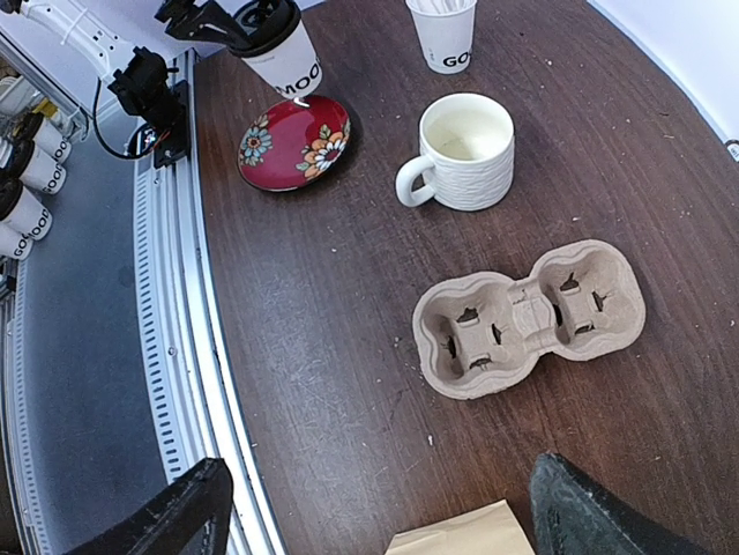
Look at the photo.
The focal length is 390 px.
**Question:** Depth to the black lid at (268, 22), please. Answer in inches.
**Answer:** About 13 inches.

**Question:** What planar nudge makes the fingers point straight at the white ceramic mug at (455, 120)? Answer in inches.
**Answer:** 3 inches to the right, 3 inches up.

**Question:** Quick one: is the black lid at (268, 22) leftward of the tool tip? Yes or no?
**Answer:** Yes.

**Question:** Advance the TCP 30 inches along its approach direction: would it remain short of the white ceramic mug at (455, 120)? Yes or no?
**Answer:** No.

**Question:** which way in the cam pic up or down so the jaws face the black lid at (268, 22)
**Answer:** Up.

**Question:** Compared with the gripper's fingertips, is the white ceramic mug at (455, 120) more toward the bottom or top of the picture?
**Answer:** Top.

